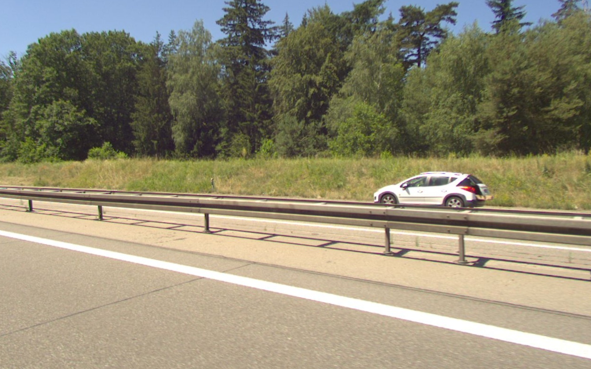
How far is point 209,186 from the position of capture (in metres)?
35.2

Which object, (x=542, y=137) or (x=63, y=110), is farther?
(x=63, y=110)

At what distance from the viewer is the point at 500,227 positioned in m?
6.51

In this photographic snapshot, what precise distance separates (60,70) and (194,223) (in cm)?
7424

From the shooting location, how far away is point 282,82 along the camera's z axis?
2165 inches

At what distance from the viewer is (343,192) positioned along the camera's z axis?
98.5ft

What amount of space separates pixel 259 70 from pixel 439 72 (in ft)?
96.5

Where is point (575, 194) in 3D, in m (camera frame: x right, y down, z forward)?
(12.82, 0.39, 23.94)

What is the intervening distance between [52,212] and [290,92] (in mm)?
41898

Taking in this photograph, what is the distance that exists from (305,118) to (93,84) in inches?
1644

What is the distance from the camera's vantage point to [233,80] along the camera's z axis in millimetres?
65575

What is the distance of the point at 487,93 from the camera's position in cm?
3948

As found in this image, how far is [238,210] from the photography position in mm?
8957

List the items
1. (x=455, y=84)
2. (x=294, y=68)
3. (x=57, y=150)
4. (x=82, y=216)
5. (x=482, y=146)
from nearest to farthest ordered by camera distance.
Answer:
(x=82, y=216) < (x=482, y=146) < (x=455, y=84) < (x=294, y=68) < (x=57, y=150)

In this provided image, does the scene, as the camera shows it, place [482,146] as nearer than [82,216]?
No

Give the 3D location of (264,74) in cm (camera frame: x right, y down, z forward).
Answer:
(-453, -1560, 6792)

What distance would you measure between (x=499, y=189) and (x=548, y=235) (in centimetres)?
1234

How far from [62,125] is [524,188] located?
6886 cm

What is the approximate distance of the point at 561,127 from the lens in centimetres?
3750

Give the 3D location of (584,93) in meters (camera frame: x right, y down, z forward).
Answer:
(22.76, -7.14, 40.84)

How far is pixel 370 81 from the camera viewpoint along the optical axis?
4435 centimetres

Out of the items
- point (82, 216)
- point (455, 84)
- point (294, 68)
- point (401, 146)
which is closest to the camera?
point (82, 216)

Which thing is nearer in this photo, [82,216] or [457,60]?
[82,216]
